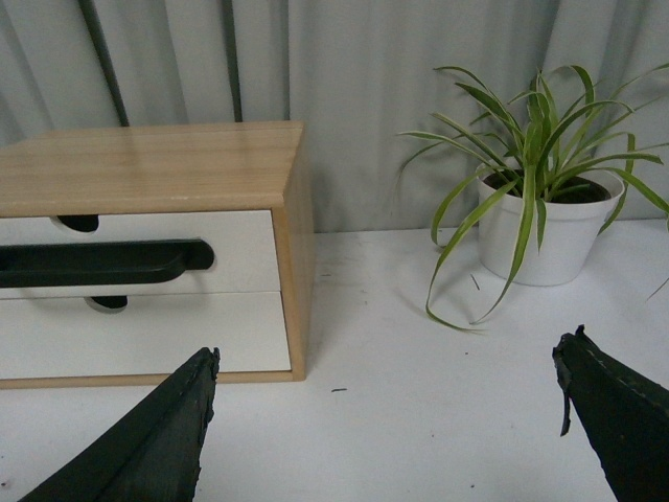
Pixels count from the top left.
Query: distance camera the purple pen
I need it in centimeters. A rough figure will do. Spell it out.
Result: Not in the image
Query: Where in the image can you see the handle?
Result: [106, 263]
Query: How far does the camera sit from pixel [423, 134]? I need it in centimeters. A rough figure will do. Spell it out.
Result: Fifty-eight centimetres
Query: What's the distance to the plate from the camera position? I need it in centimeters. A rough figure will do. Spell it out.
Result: No plate in this image
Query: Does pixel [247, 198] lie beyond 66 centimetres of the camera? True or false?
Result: False
